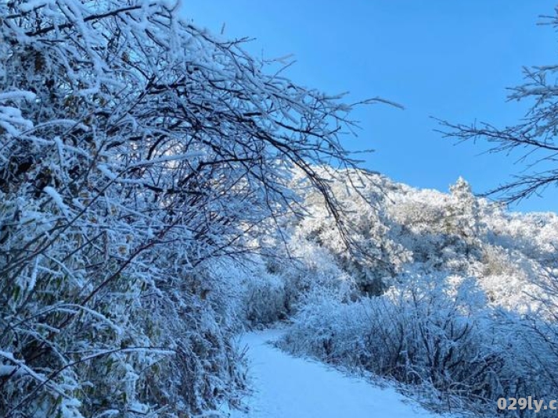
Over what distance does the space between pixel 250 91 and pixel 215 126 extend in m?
0.44

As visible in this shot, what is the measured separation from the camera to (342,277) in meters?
21.2

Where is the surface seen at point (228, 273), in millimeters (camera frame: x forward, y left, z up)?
(6623, 829, -1061)

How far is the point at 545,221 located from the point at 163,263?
49.1m

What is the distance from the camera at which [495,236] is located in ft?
118

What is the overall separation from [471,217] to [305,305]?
830 inches

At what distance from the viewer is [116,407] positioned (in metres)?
2.09

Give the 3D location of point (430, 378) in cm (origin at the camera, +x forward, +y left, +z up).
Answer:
(648, -242, -273)

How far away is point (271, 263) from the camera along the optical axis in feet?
65.2

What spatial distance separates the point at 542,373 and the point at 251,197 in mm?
4835

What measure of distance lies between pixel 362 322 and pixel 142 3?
30.8 feet

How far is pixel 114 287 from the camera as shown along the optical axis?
7.83 ft

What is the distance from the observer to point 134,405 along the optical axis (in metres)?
2.17

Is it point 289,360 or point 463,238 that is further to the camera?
point 463,238

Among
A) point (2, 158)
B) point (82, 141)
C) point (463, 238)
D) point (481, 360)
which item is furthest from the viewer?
point (463, 238)

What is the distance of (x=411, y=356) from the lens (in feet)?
25.5

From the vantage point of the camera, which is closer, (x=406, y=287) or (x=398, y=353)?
(x=398, y=353)

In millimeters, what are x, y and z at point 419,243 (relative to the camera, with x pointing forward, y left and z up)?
(30388, -10612, -2597)

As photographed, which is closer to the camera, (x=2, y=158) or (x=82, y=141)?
(x=2, y=158)

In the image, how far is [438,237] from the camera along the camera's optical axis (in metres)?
30.0

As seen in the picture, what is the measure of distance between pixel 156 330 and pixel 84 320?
50.9 inches

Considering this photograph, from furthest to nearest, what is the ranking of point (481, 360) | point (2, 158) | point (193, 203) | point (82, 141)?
point (481, 360) > point (193, 203) > point (82, 141) > point (2, 158)

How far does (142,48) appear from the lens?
1.83m
